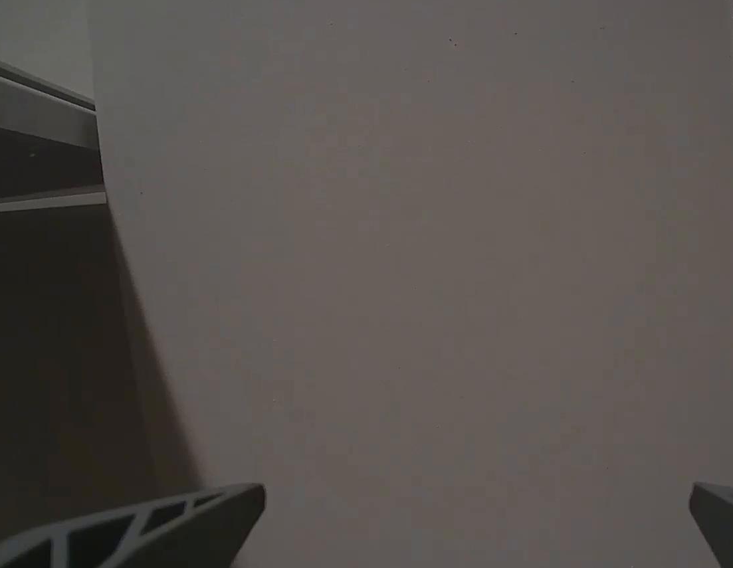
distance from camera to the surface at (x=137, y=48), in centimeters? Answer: 26.8 centimeters from the camera.
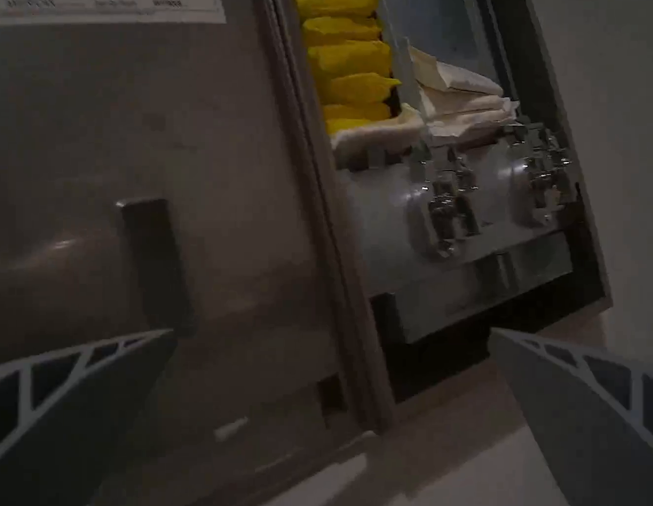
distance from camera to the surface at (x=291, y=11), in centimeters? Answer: 33.3 centimeters from the camera.
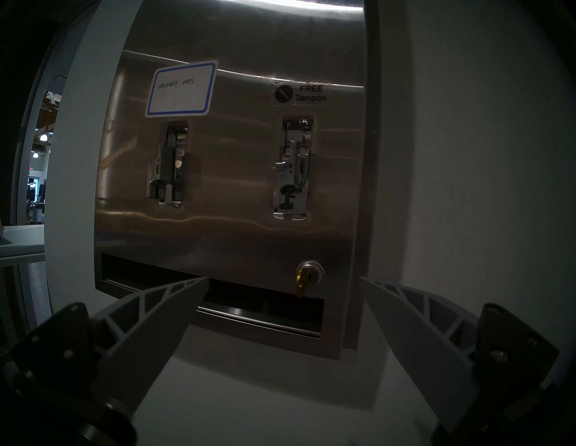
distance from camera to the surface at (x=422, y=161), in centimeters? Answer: 20.9 centimeters from the camera.
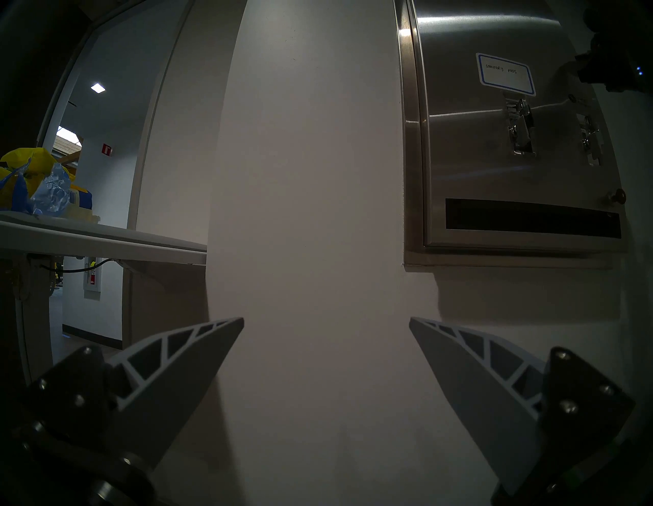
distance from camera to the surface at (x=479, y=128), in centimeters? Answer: 27.7 centimeters from the camera.
